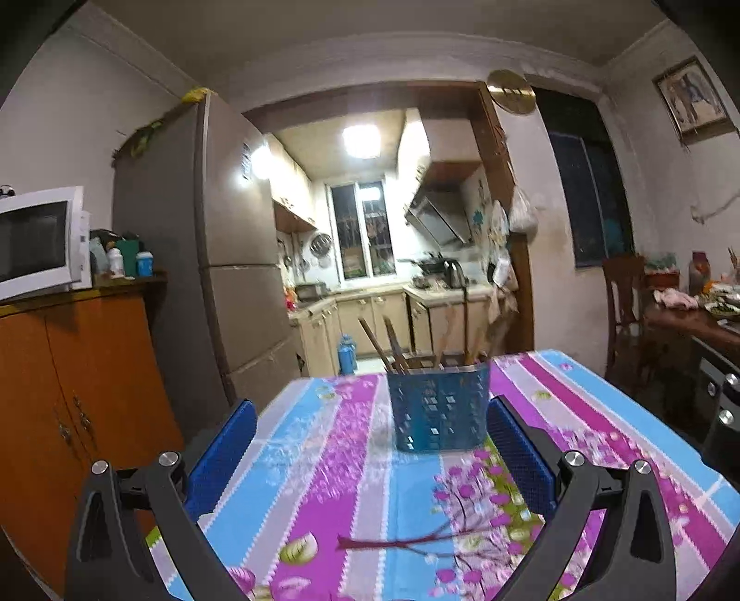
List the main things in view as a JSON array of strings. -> ["microwave", "wooden cabinet", "refrigerator", "table", "tablecloth", "utensil holder", "kitchen cabinets", "range hood", "window", "ceiling light", "chair", "framed picture"]
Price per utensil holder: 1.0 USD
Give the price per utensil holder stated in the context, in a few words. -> 1.0 USD
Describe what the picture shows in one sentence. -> A wide-angle view from between two gripper fingers shows a blue perforated container of utensils on a table with a colorful striped floral cover, with a lit kitchen in the background.
What's the z-distance of point (442, 302) from the camera? -> About 1.73 metres.
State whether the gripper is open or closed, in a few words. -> The gripper is open.
